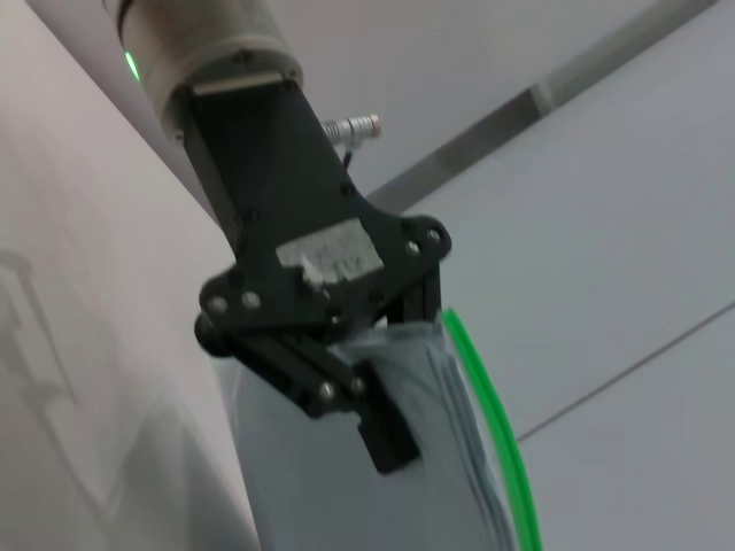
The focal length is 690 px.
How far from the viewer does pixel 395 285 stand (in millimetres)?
135

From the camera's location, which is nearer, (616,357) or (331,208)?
(331,208)

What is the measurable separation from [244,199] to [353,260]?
0.085ft

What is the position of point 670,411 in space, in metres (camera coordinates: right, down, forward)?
(0.220, 0.100, 0.524)

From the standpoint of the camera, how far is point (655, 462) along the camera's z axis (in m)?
0.50

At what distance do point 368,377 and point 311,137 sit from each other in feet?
0.18

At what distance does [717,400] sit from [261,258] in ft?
1.57

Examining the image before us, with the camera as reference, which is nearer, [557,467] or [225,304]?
[225,304]

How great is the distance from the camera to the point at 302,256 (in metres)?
0.13

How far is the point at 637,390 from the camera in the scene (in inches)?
21.38

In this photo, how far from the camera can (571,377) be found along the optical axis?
1.875ft

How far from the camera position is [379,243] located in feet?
0.45

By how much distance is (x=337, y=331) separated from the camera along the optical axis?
132mm

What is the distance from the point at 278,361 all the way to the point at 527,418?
1.532 ft

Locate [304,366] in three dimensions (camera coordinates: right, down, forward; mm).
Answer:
(-13, 17, 128)

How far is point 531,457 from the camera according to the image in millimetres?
541

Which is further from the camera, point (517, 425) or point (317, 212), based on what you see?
point (517, 425)

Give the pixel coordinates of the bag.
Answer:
(435, 482)
